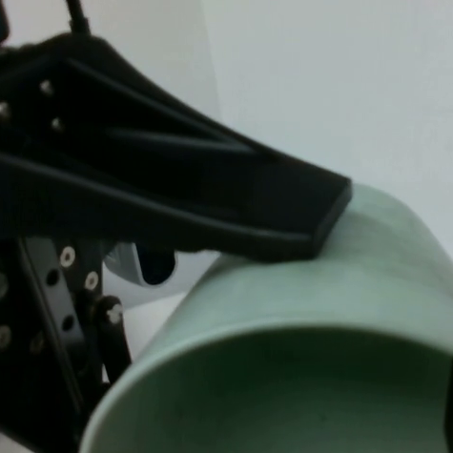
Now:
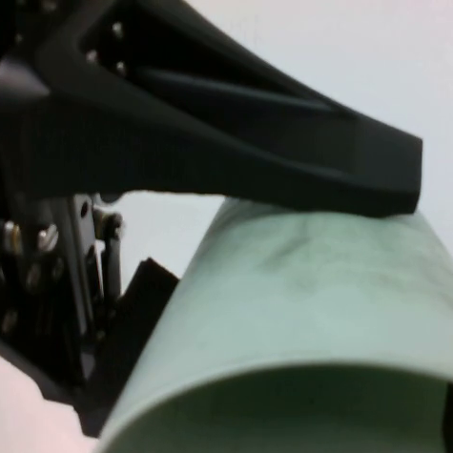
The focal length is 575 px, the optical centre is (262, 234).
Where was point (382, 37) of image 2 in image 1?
out of view
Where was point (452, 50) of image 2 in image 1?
out of view
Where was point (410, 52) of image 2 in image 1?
out of view
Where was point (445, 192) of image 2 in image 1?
out of view
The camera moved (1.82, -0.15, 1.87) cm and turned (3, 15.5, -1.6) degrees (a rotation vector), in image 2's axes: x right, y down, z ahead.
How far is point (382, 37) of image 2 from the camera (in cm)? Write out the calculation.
Same point in image 1: out of view, so can't triangulate
Depth ~ 46.4 cm
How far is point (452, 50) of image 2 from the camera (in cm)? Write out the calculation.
Same point in image 1: out of view, so can't triangulate
Depth ~ 45.2 cm
